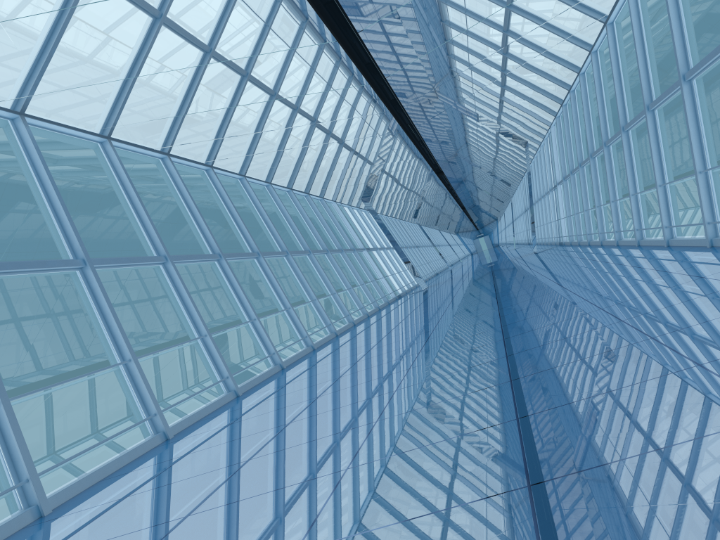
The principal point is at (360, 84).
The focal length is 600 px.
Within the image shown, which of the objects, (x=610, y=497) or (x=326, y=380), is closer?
(x=610, y=497)

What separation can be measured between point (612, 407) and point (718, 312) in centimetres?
176

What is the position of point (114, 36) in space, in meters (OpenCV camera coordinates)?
(-2.49, -0.49, 6.02)

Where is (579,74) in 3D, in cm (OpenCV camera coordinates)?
(613, -29, 1666)

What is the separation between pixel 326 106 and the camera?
9.71 meters

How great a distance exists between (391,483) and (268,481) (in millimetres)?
1150

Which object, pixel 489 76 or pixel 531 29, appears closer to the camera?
pixel 531 29

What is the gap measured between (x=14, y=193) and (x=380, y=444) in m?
48.2

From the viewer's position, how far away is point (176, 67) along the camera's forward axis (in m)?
7.09

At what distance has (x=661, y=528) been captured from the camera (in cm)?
178

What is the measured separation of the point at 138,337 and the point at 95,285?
31935mm

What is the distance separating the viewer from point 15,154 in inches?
1777

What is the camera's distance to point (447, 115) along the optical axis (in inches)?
511

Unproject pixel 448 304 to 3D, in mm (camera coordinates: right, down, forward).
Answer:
(1867, 4662, 12598)

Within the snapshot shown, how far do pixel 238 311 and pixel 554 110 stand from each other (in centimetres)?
1900

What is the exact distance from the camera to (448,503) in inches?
96.6

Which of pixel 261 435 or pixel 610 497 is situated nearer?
pixel 610 497

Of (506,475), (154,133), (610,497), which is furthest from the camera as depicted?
(154,133)

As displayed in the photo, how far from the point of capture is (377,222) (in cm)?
2553

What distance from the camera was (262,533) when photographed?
9.24 ft

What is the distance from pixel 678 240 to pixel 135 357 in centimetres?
798

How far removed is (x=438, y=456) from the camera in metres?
3.09

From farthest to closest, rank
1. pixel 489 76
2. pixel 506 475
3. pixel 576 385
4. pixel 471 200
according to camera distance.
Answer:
pixel 471 200
pixel 489 76
pixel 576 385
pixel 506 475
